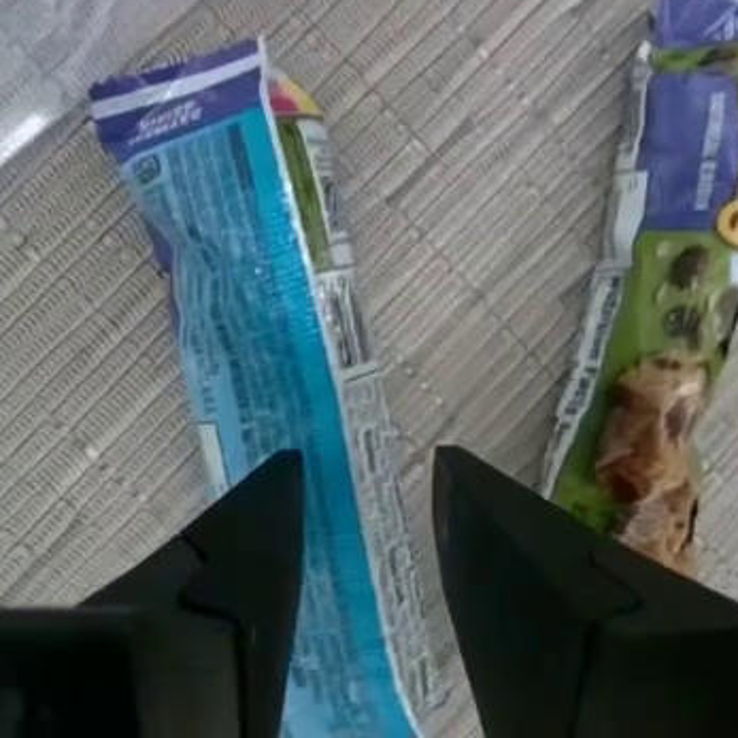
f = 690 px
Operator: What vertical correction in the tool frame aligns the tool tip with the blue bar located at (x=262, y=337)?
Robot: up: 19 mm
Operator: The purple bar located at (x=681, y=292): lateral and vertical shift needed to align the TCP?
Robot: right: 60 mm and up: 23 mm
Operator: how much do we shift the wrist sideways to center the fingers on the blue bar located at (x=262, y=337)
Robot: left: 19 mm
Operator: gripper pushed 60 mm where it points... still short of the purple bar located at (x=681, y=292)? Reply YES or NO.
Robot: NO
